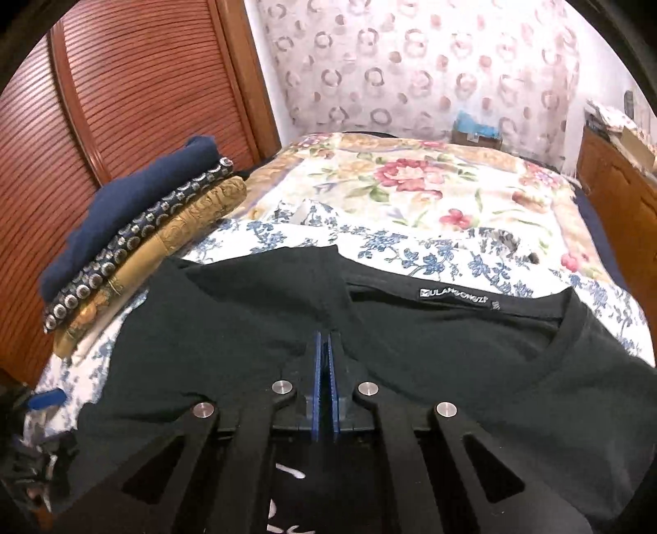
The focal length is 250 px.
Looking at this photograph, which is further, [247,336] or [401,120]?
[401,120]

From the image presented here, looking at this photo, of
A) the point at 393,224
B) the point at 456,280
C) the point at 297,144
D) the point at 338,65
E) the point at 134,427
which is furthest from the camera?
the point at 338,65

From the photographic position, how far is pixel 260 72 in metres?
1.461

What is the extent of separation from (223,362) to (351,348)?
0.082m

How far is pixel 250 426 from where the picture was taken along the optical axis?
64 mm

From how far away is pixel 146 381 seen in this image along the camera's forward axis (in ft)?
0.453

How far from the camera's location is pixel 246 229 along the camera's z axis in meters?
0.268

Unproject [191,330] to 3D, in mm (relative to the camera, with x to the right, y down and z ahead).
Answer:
(-96, 44, 165)

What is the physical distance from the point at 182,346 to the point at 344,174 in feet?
2.838

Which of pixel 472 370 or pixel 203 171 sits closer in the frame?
pixel 472 370

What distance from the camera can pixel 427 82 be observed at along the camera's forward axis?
48.01 inches

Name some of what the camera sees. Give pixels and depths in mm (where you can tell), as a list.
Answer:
- bed [205, 248]: 259 mm
- wooden louvred door [123, 95]

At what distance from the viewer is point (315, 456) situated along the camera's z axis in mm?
107

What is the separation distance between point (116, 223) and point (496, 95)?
192.2 cm

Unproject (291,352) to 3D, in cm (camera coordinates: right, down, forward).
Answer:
(-1.8, 4.9, 14.8)

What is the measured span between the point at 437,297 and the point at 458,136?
1.636m

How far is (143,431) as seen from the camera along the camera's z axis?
4.36 inches

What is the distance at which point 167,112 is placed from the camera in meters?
0.630
